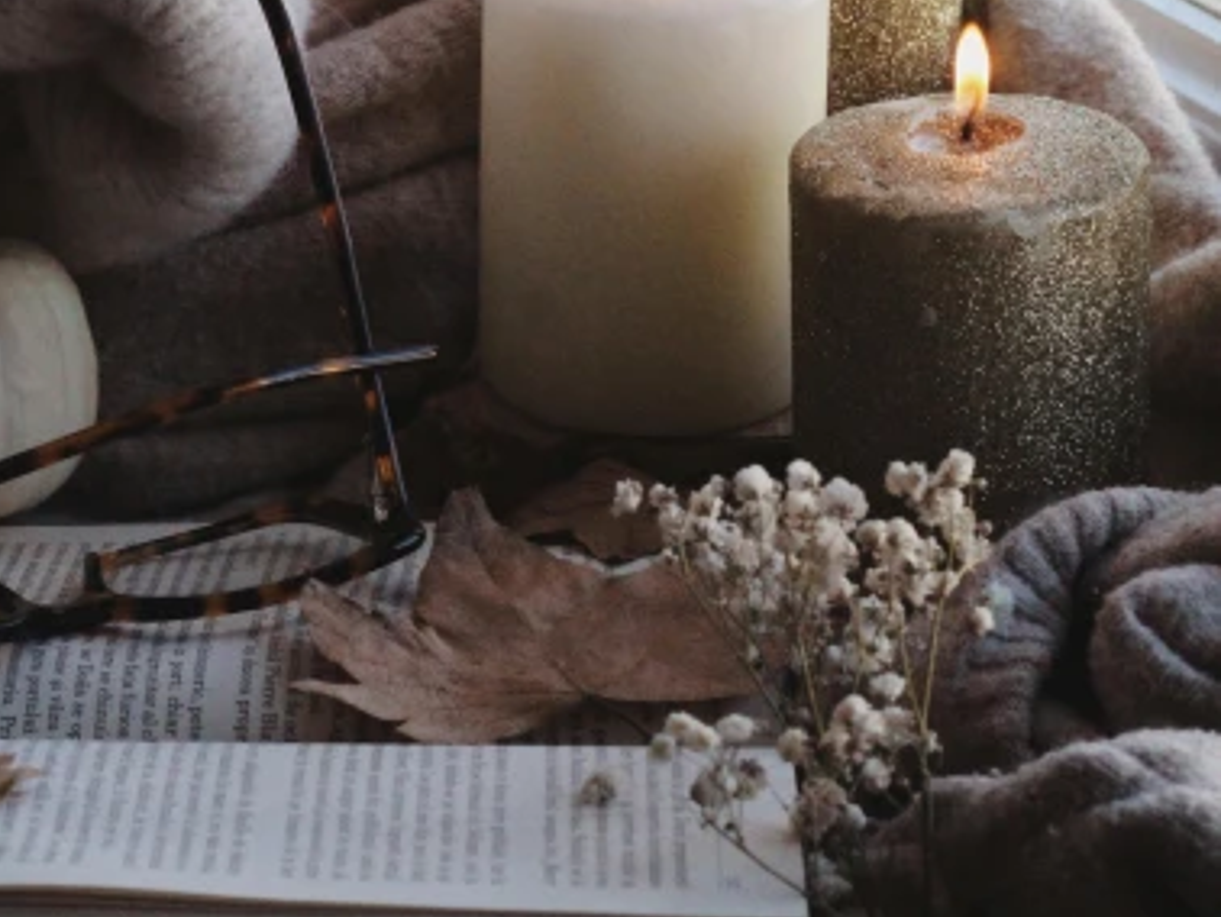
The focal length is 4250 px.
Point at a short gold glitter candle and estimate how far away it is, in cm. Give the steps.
Position in the image: (973, 292)
Opposite edges: (967, 33), (1006, 524)
Size in the image = √((1006 − 967)² + (524 − 33)²) = 493 px
True size ≈ 8.8 cm
Depth = focal length × true size / size in the image = 4250 × 8.8 / 493 = 75.9 cm
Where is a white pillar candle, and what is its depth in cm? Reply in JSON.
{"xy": [644, 166], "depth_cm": 81.0}
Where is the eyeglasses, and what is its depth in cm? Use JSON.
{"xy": [101, 573], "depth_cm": 76.8}
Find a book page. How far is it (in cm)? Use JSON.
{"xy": [260, 834], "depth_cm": 68.1}
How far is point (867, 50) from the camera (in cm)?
86.6
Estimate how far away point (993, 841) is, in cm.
65.4
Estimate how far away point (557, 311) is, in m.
0.821
